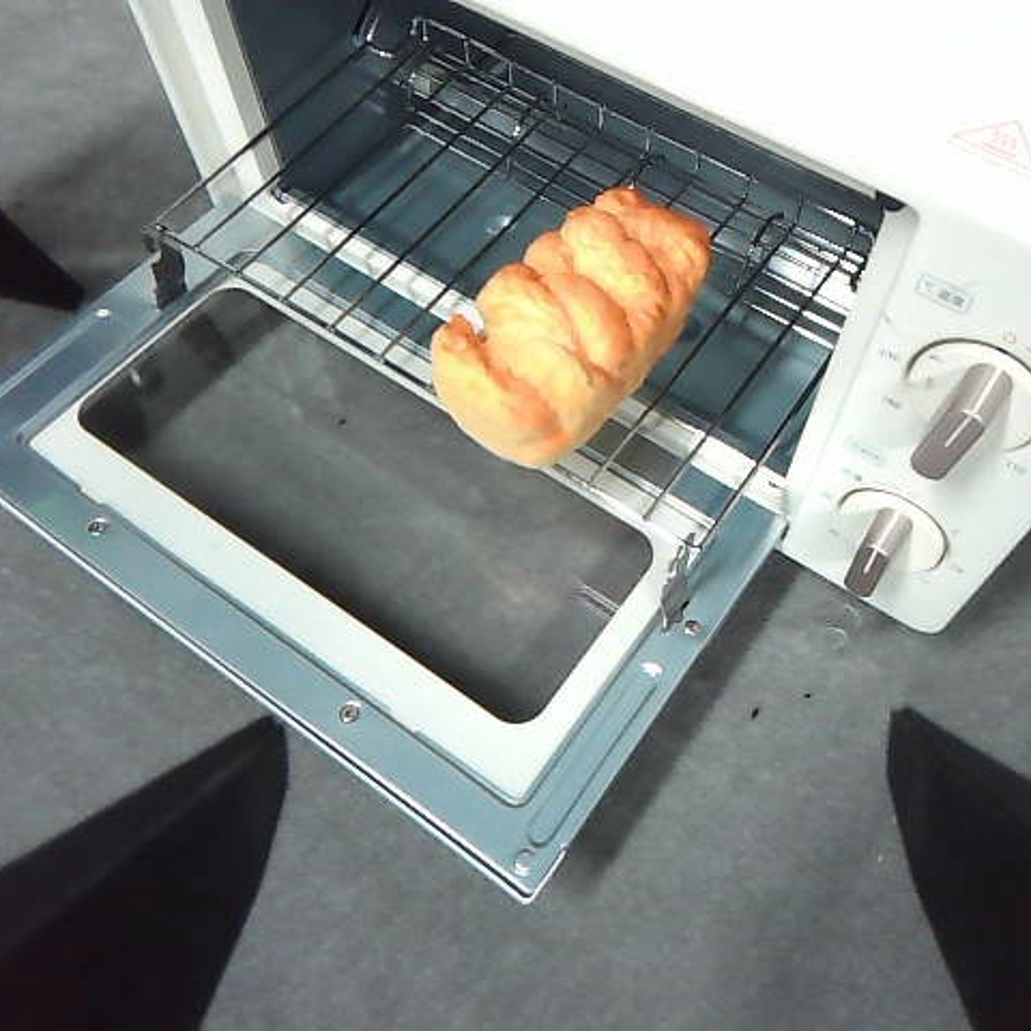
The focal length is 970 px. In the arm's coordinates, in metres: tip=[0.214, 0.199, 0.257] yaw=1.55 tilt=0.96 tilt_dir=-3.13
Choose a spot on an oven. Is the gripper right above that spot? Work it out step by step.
Oven: pixel (959, 278)
Going straight down, the gripper lands at: (609, 998)
Gap right in the picture ≈ 0.082 m
Gap up in the picture ≈ 0.127 m
Picture right, in the arm's axes = (cos(yaw), sin(yaw)) = (cos(1.55), sin(1.55)) = (0.021, 1.000)
Picture up, in the arm's axes = (-sin(yaw), cos(yaw)) = (-1.000, 0.021)
Move = gap right × picture right + gap up × picture up = 0.082 × (0.021, 1.000) + 0.127 × (-1.000, 0.021) = (-0.125, 0.085) m
Goal = tip + move = (0.214, 0.199) + (-0.125, 0.085) = (0.089, 0.284) m
Length of the move = √((-0.125)² + 0.085²) = 0.151 m
Lined up (within 0.02 m)? 0.151 ≥ 0.02, so no
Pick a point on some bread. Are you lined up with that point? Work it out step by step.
Bread: pixel (585, 312)
Going straight down, the gripper lands at: (609, 998)
Gap right in the picture ≈ -0.006 m
Gap up in the picture ≈ 0.177 m
Picture right, in the arm's axes = (cos(yaw), sin(yaw)) = (cos(1.55), sin(1.55)) = (0.021, 1.000)
Picture up, in the arm's axes = (-sin(yaw), cos(yaw)) = (-1.000, 0.021)
Move = gap right × picture right + gap up × picture up = -0.006 × (0.021, 1.000) + 0.177 × (-1.000, 0.021) = (-0.177, -0.002) m
Goal = tip + move = (0.214, 0.199) + (-0.177, -0.002) = (0.037, 0.197) m
Length of the move = √((-0.177)² + (-0.002)²) = 0.177 m
Lined up (within 0.02 m)? 0.177 ≥ 0.02, so no
